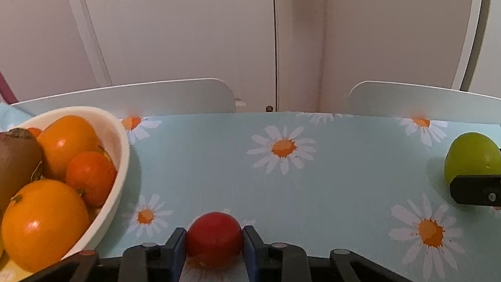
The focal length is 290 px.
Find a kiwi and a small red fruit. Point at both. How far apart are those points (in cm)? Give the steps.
Kiwi: at (15, 158), depth: about 14.9 cm
Small red fruit: at (214, 239), depth: about 14.3 cm
Gap across the image: about 13.4 cm
Depth gap = 14.9 - 14.3 = 0.6 cm
Distance = sqrt(gap across the image^2 + depth gap^2) = sqrt(13.4^2 + 0.6^2) = 13.4 cm
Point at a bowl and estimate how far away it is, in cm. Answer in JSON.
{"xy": [108, 127], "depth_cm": 22.3}
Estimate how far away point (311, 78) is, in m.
1.139
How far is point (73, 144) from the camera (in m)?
0.195
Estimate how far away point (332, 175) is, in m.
0.198
